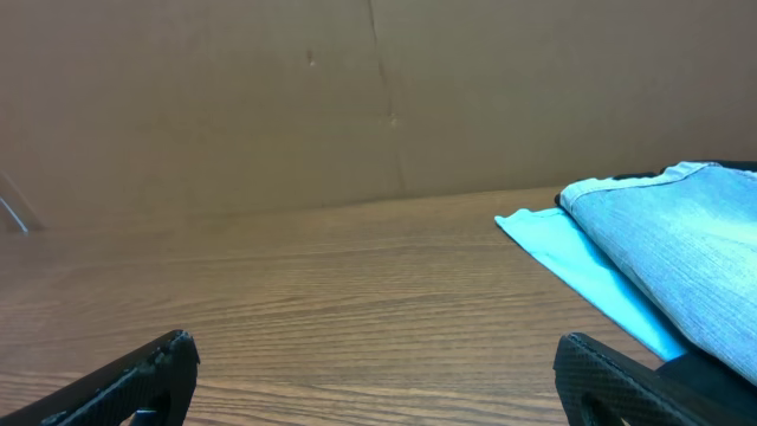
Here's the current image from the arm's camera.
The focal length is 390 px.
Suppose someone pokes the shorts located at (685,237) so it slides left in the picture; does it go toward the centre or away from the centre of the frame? Toward the centre.
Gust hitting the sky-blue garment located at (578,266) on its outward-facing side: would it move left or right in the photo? Left.
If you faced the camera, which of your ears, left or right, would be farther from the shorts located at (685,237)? Right.
